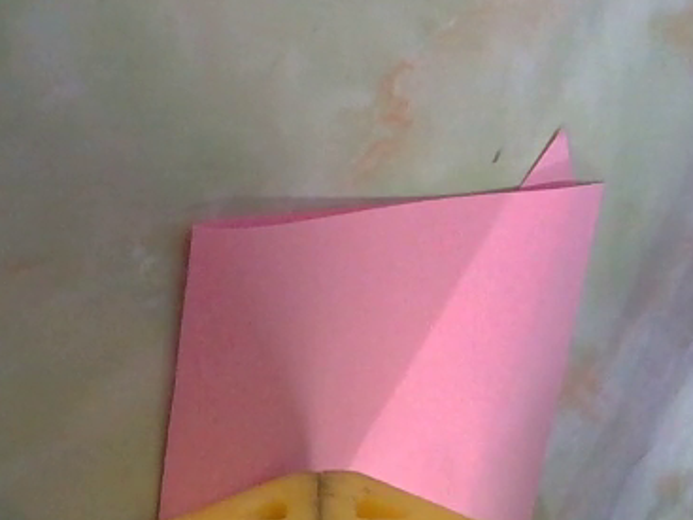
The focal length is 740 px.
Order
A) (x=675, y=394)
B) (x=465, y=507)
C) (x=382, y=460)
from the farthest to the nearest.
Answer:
(x=675, y=394) > (x=465, y=507) > (x=382, y=460)

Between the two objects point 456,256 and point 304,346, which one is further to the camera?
point 456,256

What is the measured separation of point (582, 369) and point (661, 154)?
0.163 ft

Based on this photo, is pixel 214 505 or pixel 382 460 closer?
pixel 214 505

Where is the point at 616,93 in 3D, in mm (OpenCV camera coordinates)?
(49, -30, 137)

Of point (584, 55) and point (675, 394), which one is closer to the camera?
point (584, 55)

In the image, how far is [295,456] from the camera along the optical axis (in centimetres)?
9.2

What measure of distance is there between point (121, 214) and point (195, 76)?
0.55 inches

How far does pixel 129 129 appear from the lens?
6.2 centimetres

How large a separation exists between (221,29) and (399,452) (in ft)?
0.226

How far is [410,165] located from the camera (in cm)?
9.4

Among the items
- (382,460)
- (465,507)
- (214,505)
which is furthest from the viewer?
(465,507)

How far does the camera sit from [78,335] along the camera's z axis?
0.210 feet

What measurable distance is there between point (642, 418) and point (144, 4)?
18.8 centimetres

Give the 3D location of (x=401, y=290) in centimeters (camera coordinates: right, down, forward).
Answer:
(0.7, 0.4, 10.0)

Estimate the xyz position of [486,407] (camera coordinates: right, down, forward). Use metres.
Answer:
(0.024, 0.025, 0.129)

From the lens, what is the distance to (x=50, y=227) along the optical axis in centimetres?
5.9

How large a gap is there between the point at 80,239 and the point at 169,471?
0.093ft

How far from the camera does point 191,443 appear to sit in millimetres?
78

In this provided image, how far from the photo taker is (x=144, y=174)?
6.5 cm

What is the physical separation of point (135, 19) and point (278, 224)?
0.089ft

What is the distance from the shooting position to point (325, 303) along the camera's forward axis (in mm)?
88

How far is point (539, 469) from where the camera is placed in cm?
15.7
